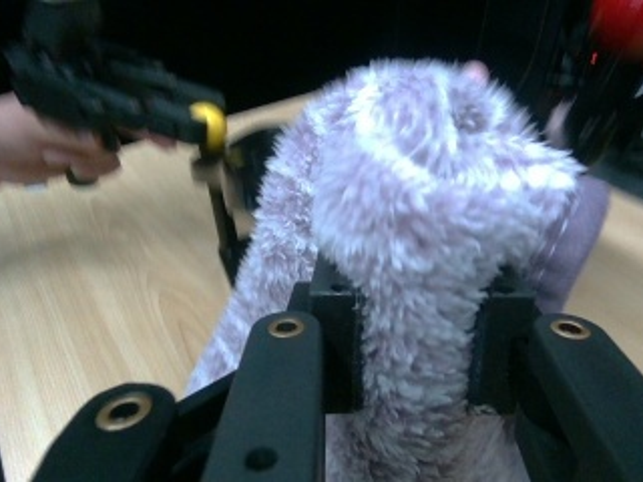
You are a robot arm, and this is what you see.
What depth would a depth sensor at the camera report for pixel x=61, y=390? roughly 31.5cm
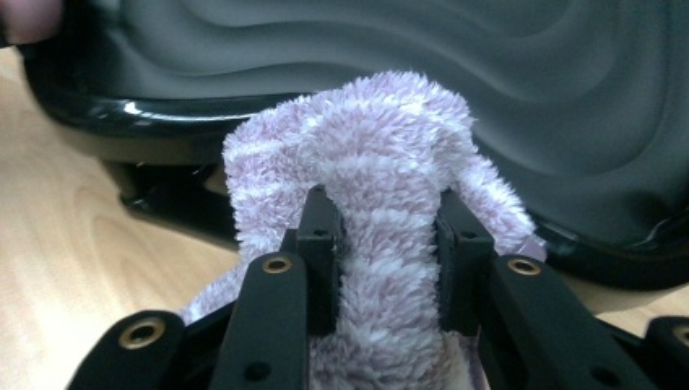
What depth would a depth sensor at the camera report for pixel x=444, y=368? roughly 8.2cm
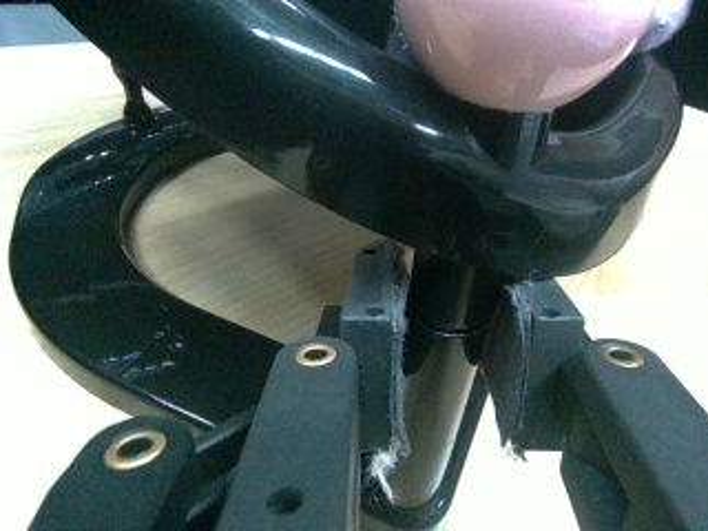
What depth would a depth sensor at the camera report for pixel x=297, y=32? roughly 6.7cm
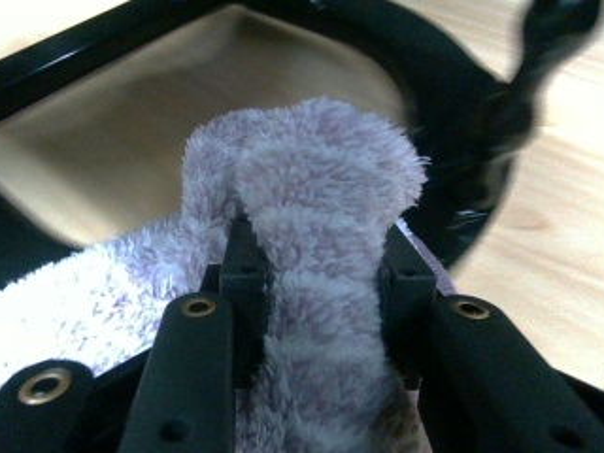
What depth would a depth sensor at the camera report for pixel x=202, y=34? roughly 24.3cm
